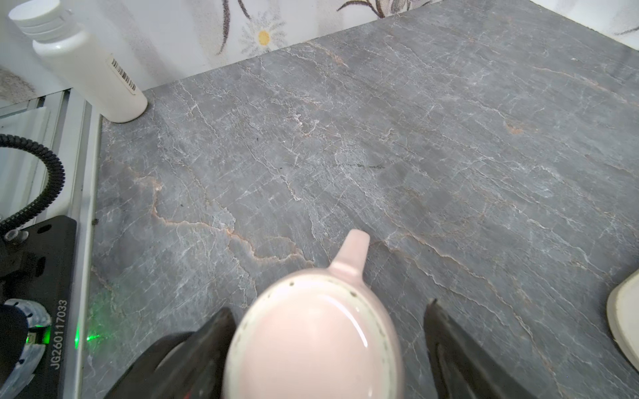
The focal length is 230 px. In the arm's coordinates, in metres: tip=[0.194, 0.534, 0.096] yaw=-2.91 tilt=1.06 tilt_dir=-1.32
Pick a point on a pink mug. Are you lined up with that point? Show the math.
Pink mug: pixel (311, 345)
Where the gripper would land, going straight down: (325, 320)
Gap right in the picture ≈ -0.003 m
Gap up in the picture ≈ -0.010 m
Picture right, in the arm's axes = (cos(yaw), sin(yaw)) = (cos(-2.91), sin(-2.91)) = (-0.973, -0.230)
Picture up, in the arm's axes = (-sin(yaw), cos(yaw)) = (0.230, -0.973)
Move = gap right × picture right + gap up × picture up = -0.003 × (-0.973, -0.230) + (-0.010) × (0.230, -0.973) = (0.001, 0.010) m
Target = tip + move = (0.194, 0.534) + (0.001, 0.010) = (0.195, 0.544) m
Distance to move = √(0.001² + 0.010²) = 0.010 m
Lined up (within 0.02 m)? 0.010 < 0.02, so yes
